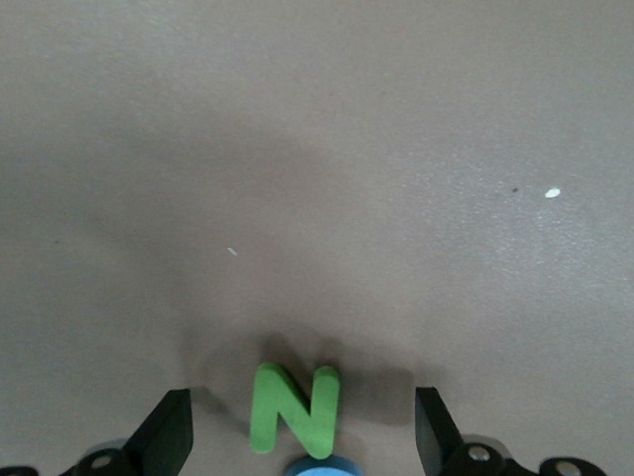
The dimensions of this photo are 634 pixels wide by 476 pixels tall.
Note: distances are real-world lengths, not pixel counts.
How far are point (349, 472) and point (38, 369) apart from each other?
4.67 inches

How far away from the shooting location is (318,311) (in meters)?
0.152

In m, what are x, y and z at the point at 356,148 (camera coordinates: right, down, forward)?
(0.014, -0.030, 0.145)

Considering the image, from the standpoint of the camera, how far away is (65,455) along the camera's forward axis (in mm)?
160

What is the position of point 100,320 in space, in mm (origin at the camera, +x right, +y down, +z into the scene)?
(-77, 29, 154)

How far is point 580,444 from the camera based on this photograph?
15.5cm

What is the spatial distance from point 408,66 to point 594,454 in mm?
158

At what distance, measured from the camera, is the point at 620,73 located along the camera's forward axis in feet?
0.459

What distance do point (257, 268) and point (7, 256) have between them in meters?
0.088

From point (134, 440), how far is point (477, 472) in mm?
90

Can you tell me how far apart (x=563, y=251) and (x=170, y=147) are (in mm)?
141

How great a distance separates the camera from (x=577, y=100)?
141 millimetres

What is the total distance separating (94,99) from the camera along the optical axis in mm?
145

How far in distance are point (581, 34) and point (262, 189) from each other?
0.388 feet

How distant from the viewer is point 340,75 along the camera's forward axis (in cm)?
14.2

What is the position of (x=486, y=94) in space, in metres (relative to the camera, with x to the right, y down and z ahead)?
(0.057, -0.048, 0.142)

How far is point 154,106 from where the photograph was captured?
0.475 ft

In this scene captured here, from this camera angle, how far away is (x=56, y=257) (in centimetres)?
15.1
